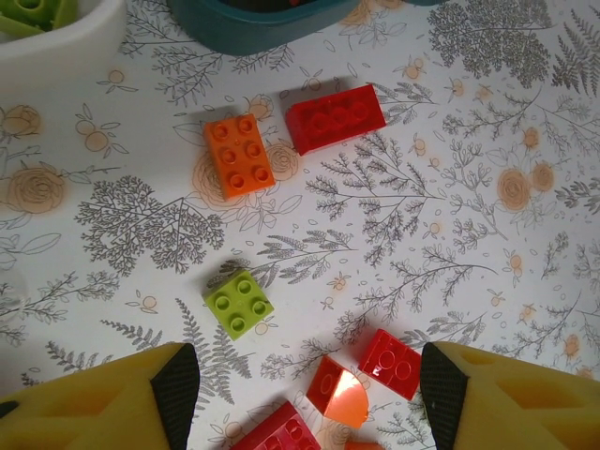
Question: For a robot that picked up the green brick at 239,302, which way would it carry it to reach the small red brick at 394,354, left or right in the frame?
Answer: Right

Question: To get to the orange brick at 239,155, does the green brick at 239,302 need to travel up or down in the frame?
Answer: Up

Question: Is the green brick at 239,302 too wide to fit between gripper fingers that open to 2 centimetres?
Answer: Yes

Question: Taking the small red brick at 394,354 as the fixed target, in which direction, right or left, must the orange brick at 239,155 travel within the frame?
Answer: Right

